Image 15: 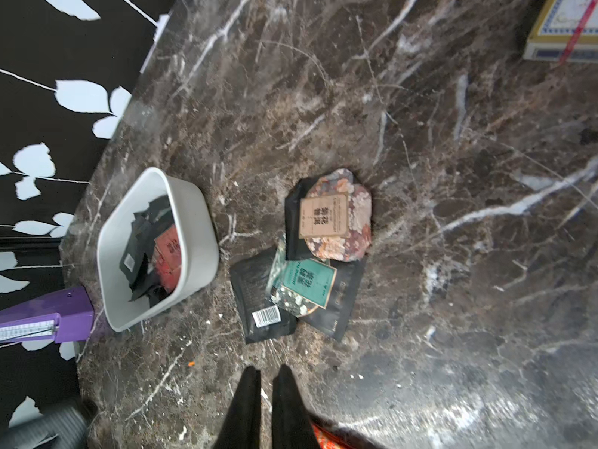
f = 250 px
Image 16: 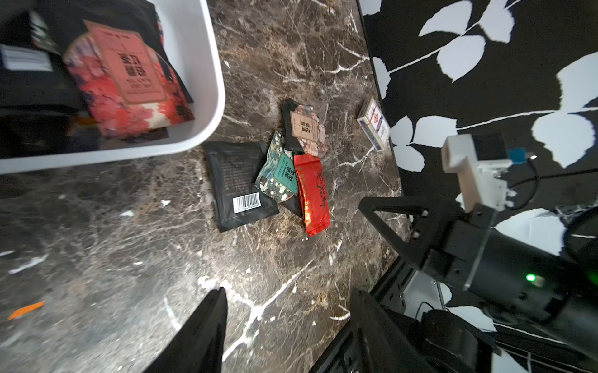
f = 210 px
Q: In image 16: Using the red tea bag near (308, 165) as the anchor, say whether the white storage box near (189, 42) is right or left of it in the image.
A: left
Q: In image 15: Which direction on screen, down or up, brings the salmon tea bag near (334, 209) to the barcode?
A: down
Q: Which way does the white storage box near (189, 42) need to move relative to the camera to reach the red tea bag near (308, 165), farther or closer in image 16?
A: farther
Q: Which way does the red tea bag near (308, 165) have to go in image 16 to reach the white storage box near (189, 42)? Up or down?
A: up
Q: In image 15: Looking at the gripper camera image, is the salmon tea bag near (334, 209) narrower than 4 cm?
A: no
